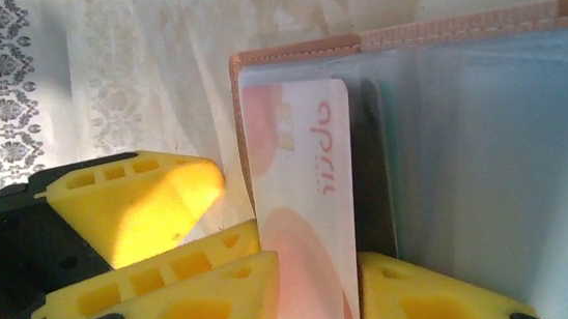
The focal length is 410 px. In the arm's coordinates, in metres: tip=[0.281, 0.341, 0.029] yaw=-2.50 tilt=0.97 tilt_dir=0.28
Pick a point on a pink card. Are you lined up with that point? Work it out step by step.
Pink card: at (295, 121)
Spot straight below the gripper: (318, 272)
Gap right in the image ~ -0.003 m
Gap up in the image ~ 0.035 m
Image right, in the arm's axes = (cos(yaw), sin(yaw)) = (cos(-2.50), sin(-2.50)) = (-0.801, -0.598)
Image up, in the arm's axes = (-sin(yaw), cos(yaw)) = (0.598, -0.801)
Move = gap right * image right + gap up * image up = -0.003 * (-0.801, -0.598) + 0.035 * (0.598, -0.801) = (0.023, -0.026) m
Goal = tip + move = (0.281, 0.341) + (0.023, -0.026) = (0.304, 0.315) m
Distance to move = sqrt(0.023**2 + (-0.026)**2) = 0.035 m
Lined up (within 0.02 m)? 0.035 >= 0.02, so no
